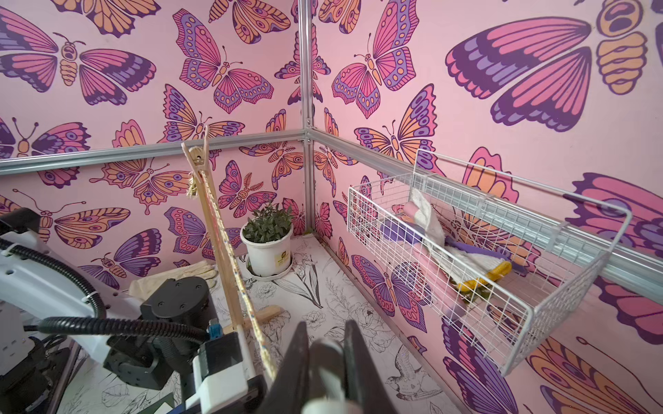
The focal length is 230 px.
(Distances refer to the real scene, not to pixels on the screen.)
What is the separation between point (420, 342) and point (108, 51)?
1.01 meters

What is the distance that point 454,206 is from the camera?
1.284 feet

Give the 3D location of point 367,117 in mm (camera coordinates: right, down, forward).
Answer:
(107, -202, 590)

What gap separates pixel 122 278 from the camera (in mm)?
760

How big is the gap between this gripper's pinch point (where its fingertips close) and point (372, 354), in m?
0.56

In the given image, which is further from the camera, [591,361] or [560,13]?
[591,361]

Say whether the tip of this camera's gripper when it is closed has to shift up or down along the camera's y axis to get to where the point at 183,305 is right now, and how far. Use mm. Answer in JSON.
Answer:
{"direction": "down", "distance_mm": 54}

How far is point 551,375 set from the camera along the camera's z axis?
0.35 meters

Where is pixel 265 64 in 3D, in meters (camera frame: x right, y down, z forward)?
(-0.190, -0.407, 0.735)

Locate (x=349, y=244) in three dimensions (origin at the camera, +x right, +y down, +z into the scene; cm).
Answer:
(8.3, 13.2, 79.5)

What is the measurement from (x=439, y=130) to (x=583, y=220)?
23.0cm

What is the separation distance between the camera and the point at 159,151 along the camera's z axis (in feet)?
2.19

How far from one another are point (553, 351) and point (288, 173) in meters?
0.81

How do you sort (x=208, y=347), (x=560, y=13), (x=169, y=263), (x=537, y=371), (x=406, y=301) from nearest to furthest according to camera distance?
(x=208, y=347) < (x=560, y=13) < (x=537, y=371) < (x=406, y=301) < (x=169, y=263)

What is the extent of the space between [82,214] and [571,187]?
1.05 m

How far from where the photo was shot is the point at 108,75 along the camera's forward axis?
57.8 centimetres

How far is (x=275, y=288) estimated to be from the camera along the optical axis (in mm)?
734

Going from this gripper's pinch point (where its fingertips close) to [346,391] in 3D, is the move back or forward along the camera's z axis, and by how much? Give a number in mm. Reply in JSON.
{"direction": "back", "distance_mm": 23}

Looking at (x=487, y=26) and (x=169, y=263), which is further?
(x=169, y=263)

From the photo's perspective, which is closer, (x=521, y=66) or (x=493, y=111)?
(x=521, y=66)

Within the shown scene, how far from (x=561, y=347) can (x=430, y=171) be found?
30.6 cm

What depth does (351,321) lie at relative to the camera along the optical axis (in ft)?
0.33

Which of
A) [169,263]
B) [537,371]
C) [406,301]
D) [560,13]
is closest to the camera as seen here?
[560,13]

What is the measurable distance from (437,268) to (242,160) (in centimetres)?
70.2

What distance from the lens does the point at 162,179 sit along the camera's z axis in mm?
712

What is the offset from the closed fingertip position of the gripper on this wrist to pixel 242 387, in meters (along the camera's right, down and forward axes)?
(-0.068, 0.089, 0.093)

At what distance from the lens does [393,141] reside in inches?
20.90
